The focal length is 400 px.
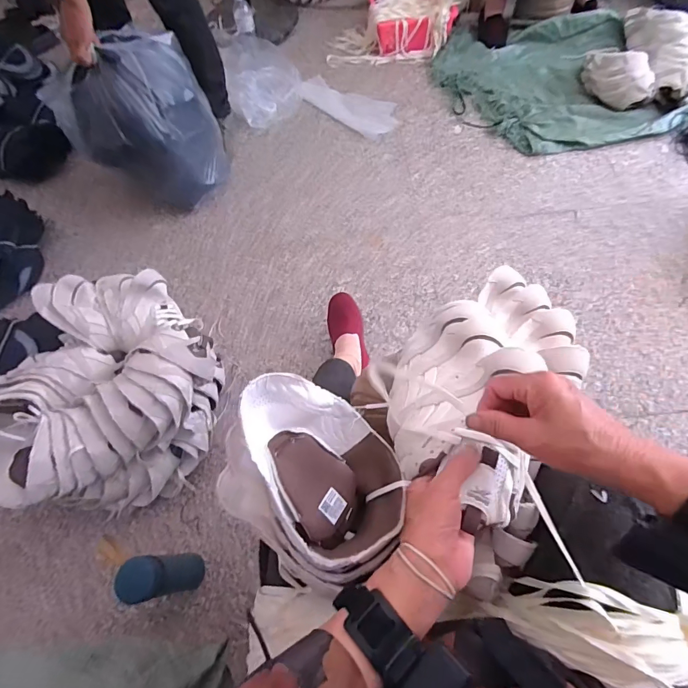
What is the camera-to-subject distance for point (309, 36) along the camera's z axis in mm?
1569

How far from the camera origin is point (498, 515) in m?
0.37

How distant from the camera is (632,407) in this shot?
2.917ft

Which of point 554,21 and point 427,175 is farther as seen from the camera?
point 554,21

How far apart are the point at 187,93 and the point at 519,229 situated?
38.16 inches

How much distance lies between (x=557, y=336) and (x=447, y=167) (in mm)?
887

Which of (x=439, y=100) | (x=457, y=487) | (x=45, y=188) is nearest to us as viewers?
(x=457, y=487)

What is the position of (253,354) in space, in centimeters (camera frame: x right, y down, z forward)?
(-22.8, 2.5, 100.2)

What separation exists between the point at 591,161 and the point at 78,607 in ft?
5.68

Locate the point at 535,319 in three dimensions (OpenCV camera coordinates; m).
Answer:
(0.259, -0.033, 0.541)

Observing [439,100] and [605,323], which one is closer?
[605,323]

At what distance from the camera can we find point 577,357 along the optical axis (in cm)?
50.5

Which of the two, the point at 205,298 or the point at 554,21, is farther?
the point at 554,21

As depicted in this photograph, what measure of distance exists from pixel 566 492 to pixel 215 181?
116.4 cm

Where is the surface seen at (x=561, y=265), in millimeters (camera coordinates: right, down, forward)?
(583, -211, 1070)

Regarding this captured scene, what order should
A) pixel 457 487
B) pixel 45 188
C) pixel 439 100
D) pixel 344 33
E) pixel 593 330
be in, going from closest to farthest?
1. pixel 457 487
2. pixel 593 330
3. pixel 45 188
4. pixel 439 100
5. pixel 344 33

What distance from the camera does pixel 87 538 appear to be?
83.2 cm

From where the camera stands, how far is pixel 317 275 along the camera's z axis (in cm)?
108.9

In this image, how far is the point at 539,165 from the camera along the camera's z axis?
1.23 metres

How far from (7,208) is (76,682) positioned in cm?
109.5

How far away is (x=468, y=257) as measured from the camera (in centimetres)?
109.8

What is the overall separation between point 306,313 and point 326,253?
0.20 metres

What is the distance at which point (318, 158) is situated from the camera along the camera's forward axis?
130.2cm
